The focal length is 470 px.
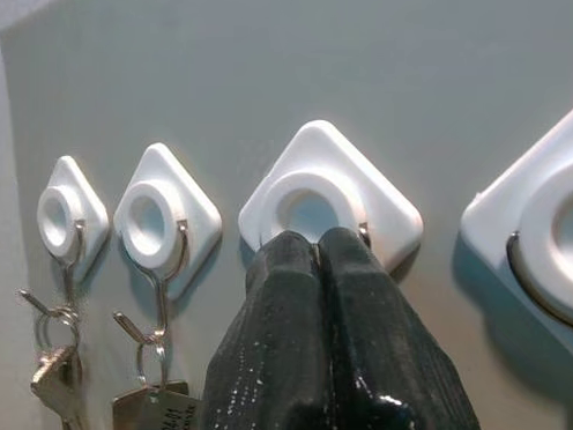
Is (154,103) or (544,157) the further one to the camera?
(154,103)

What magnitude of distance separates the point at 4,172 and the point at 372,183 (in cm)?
20.7

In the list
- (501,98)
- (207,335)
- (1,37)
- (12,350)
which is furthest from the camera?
(12,350)

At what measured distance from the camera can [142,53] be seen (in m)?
0.159

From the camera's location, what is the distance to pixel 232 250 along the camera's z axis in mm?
141

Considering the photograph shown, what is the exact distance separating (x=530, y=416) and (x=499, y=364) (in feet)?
0.037

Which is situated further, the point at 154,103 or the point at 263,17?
the point at 154,103

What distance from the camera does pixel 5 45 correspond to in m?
0.221

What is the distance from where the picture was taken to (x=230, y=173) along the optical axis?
0.456 feet

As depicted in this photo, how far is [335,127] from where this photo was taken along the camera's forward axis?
4.62 inches

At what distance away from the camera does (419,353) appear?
0.065 m

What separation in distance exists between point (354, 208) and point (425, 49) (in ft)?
0.124

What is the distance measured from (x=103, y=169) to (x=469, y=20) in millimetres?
136

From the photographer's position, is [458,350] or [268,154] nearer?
[458,350]

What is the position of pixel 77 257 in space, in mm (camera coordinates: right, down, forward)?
(-86, 17, 190)

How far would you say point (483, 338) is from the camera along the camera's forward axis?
0.327 ft

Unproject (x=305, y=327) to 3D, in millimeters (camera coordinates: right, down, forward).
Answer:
(3, 16, 65)

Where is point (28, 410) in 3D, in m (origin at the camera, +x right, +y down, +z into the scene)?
(-0.138, 0.105, 0.243)

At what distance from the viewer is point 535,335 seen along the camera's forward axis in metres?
0.093

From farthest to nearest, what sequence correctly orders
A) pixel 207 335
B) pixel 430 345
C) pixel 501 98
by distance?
pixel 207 335 > pixel 501 98 > pixel 430 345

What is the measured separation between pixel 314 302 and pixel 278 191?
5.2 cm

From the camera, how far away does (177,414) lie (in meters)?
0.145

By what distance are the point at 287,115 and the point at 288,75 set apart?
1.0cm
